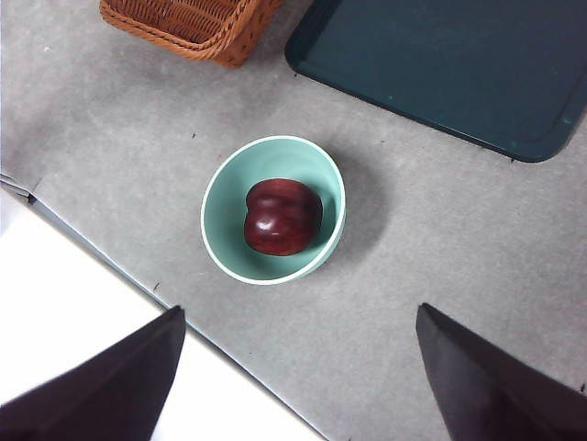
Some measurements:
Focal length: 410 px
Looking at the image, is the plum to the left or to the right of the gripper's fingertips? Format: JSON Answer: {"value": "left"}
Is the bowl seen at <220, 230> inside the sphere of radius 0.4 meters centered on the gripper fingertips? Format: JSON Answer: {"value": true}
